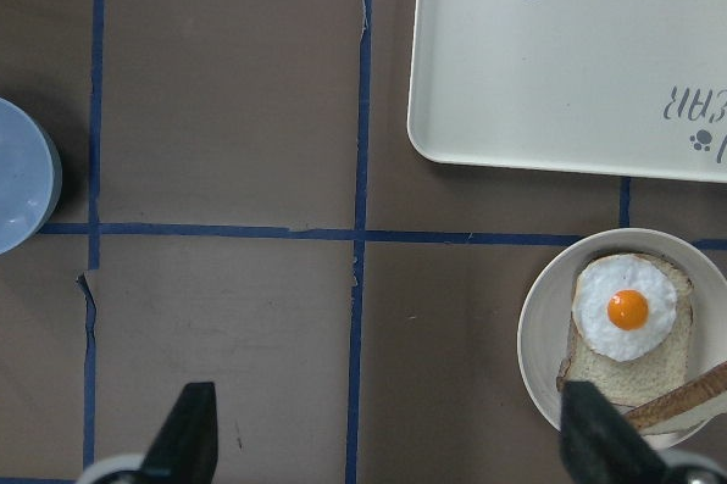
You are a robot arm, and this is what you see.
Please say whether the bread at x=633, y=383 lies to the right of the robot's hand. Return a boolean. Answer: True
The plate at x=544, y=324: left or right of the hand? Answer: Right
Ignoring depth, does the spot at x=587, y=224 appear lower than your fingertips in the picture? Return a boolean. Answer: False
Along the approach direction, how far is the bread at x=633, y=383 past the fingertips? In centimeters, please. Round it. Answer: Approx. 32 centimeters
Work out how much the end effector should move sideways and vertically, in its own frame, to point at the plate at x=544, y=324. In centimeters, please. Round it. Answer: 17 centimeters right / 10 centimeters down
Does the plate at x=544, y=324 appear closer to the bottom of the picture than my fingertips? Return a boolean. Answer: False
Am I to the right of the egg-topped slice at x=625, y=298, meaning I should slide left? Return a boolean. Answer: False
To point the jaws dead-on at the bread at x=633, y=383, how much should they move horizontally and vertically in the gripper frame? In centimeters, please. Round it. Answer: 25 centimeters right / 15 centimeters down
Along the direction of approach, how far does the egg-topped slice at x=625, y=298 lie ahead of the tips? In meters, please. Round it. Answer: Approx. 0.32 meters
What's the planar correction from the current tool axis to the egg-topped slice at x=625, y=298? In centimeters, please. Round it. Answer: 23 centimeters right / 7 centimeters down
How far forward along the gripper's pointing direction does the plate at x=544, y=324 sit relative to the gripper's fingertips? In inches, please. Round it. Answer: Approx. 13 inches
